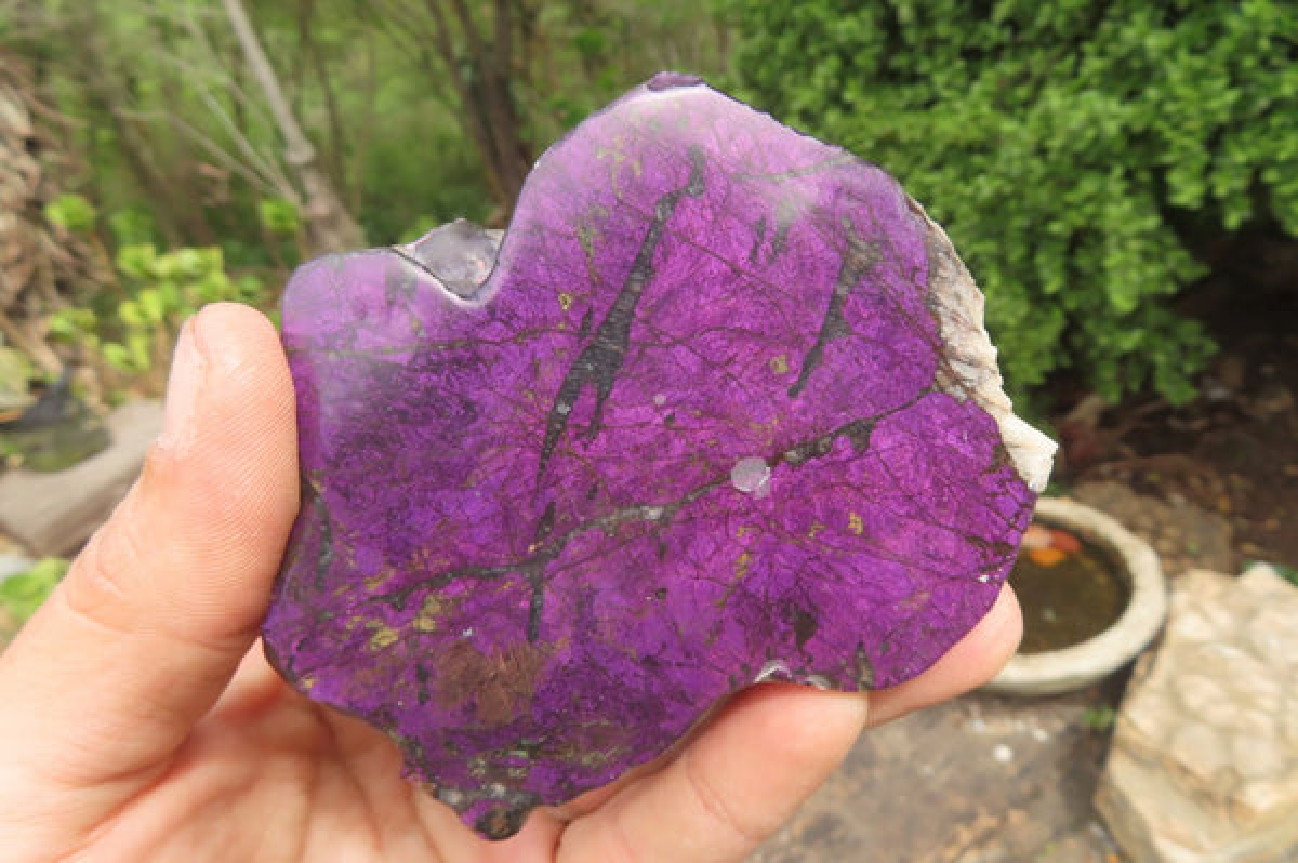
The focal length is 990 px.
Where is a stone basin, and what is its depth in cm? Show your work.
Pixel: (1110, 639)
Opposite edges: (1056, 693), (1128, 530)
Size in the image = √((1128 − 1056)² + (693 − 530)²) = 178 px
Real size ≈ 18.0 cm
Depth = focal length × real size / size in the image = 990 × 18.0 / 178 = 100.1 cm
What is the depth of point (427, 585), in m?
0.489
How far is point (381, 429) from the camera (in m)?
0.477
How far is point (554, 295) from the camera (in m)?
0.474
